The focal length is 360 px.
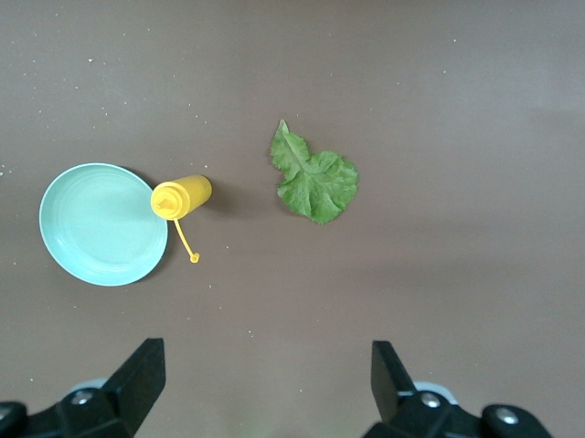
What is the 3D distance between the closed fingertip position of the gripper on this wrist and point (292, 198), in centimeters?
40.2

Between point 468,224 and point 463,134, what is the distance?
147 mm

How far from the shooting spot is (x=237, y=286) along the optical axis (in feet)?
1.978

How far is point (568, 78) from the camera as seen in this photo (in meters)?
0.542

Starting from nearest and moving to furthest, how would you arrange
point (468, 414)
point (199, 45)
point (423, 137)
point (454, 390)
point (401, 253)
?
point (468, 414), point (199, 45), point (423, 137), point (401, 253), point (454, 390)

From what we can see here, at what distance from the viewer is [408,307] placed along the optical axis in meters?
0.616

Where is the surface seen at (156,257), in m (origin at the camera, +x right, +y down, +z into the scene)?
(-0.221, 0.060, 0.565)

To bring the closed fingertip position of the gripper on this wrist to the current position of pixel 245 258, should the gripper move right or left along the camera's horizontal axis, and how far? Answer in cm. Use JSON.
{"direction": "left", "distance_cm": 7.2}

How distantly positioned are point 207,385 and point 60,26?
2.062 ft

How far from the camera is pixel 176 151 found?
1.813 ft

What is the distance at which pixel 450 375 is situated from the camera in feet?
2.121

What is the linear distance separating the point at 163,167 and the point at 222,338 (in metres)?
0.310

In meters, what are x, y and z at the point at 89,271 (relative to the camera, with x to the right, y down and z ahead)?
(-0.337, 0.083, 0.575)

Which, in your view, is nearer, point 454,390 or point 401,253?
point 401,253

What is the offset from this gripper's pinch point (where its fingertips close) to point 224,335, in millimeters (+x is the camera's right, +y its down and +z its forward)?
(-114, 143, 459)

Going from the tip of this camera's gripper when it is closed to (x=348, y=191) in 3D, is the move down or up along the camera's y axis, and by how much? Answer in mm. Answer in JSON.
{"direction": "up", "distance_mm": 107}

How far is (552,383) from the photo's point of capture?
0.653 metres

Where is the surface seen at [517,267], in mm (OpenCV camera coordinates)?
(384, 82, 605)

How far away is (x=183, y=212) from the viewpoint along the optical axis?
425 millimetres

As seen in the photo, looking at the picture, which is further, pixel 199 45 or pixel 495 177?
pixel 495 177

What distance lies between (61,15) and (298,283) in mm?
539

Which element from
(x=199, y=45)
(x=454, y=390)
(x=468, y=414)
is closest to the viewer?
(x=468, y=414)

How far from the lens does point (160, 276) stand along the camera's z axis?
0.597 metres

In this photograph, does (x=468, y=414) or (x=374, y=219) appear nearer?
(x=468, y=414)

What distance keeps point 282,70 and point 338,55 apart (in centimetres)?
8.7

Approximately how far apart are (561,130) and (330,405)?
24.19 inches

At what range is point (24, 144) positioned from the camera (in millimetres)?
546
